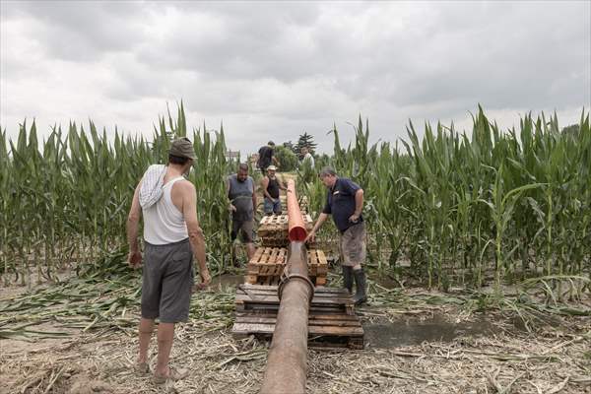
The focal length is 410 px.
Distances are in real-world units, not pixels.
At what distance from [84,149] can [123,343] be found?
3.62 m

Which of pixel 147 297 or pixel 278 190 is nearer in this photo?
pixel 147 297

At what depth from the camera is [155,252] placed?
2980 mm

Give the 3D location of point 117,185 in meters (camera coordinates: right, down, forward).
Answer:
(-2.76, -0.18, 6.36)

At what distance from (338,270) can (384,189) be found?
1655 mm

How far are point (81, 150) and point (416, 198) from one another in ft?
16.5

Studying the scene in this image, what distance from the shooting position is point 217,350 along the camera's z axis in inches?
142

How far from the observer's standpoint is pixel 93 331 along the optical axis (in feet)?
13.5

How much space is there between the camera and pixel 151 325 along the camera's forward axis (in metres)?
3.17

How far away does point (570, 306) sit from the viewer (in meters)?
4.73

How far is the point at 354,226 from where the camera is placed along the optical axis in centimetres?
502

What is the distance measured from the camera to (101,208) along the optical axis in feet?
20.1

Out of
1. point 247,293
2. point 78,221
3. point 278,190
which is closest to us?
point 247,293

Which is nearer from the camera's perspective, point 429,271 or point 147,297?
point 147,297

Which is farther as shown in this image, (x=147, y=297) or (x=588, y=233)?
(x=588, y=233)

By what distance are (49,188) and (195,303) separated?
3.03 m

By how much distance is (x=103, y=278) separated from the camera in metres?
6.03

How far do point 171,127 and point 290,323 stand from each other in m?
4.41

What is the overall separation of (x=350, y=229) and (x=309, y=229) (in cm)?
159

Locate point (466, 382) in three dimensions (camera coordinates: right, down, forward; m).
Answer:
(1.28, 1.39, 3.07)

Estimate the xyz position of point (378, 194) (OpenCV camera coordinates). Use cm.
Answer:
(119, -4, 586)

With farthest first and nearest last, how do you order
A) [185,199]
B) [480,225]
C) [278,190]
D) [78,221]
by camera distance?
[278,190] > [78,221] > [480,225] > [185,199]

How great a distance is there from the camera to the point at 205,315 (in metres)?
4.44
